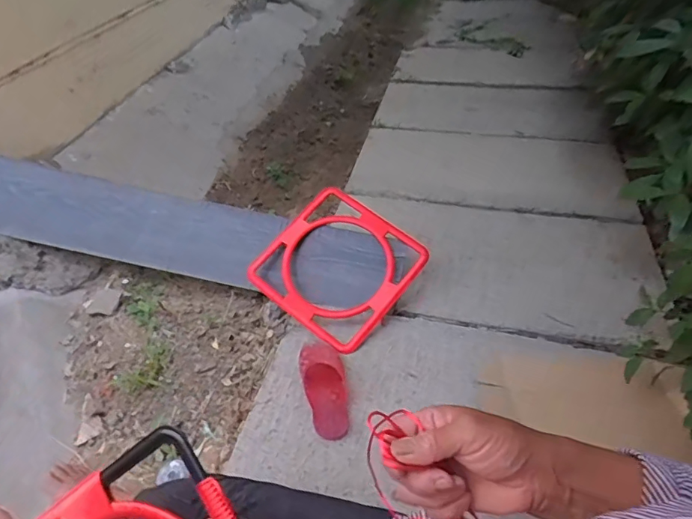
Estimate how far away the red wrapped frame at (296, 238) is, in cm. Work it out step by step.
Opposite edges: (378, 214), (294, 318)
True span ≈ 32.9 cm
Apparent span = √((378 - 294)² + (318 - 214)²) = 134 px
Focal length ≈ 490 px
Distance = focal length × true span / apparent span = 490 × 32.9 / 134 = 120.3 cm
